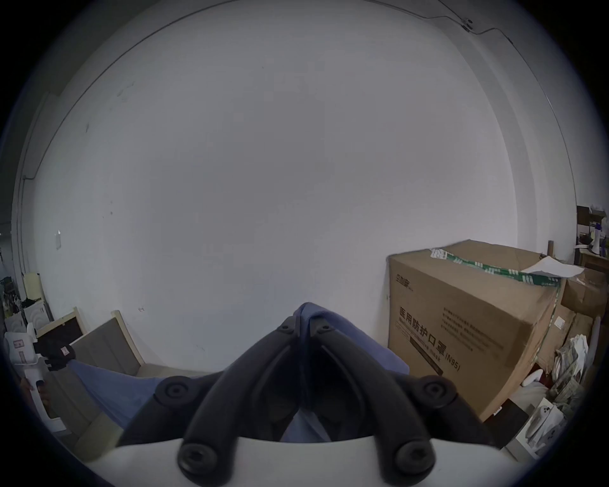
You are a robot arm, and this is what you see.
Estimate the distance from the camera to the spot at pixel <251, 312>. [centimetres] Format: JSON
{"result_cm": 69}
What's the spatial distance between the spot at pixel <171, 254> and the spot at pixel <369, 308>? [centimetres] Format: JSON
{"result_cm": 89}
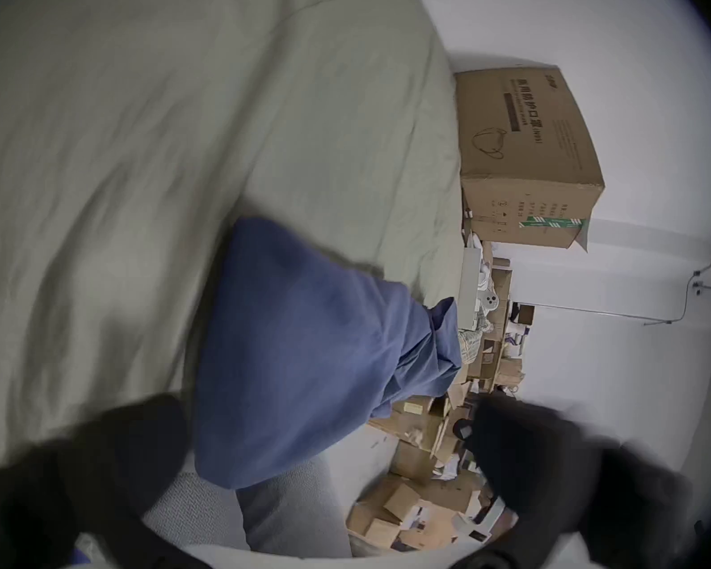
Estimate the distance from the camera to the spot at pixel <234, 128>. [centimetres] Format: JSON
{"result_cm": 11}
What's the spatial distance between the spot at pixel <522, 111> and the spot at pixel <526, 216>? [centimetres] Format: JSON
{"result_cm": 39}
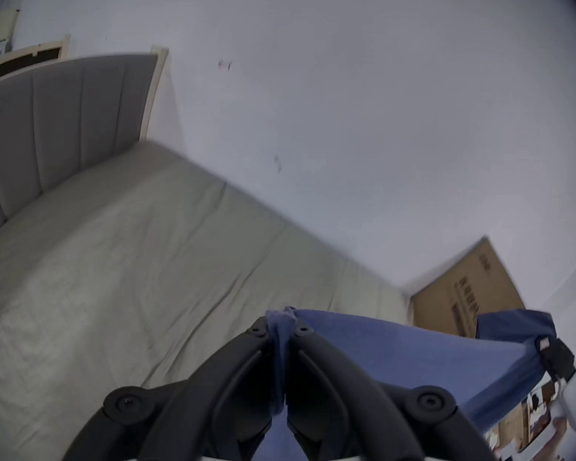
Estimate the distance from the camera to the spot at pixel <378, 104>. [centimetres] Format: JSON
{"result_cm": 54}
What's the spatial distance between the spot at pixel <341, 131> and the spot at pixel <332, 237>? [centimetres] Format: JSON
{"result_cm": 42}
